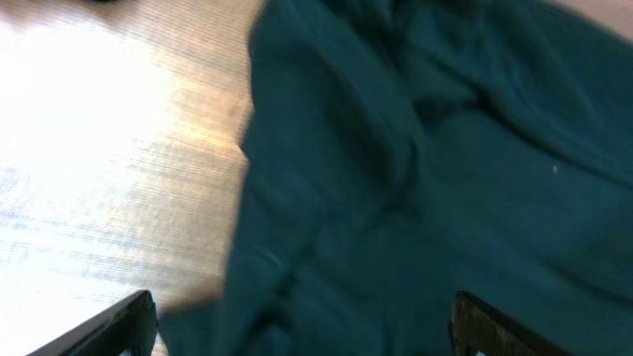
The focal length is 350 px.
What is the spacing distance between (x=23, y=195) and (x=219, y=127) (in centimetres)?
11.2

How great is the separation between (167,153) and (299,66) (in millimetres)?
96

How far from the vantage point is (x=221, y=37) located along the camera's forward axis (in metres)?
0.208

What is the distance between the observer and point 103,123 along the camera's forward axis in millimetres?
193

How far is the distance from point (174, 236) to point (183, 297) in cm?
3.8

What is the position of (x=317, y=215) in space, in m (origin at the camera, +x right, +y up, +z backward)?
(0.000, -0.024, -0.226)

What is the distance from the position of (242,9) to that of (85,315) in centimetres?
20.2

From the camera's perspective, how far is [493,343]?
0.244ft

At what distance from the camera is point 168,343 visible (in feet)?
0.671

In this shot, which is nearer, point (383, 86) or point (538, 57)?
point (383, 86)

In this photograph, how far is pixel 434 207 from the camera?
0.814 feet

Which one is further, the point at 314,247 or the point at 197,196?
the point at 314,247

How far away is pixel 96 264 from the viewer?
19.4 cm

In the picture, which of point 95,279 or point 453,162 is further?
point 453,162

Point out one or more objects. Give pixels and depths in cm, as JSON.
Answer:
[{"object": "dark cloth", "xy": [424, 184], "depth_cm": 24.5}]

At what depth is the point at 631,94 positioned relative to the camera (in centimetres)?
28.3

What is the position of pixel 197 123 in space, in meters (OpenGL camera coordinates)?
(-0.071, 0.033, -0.206)

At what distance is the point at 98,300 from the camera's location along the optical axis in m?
0.194
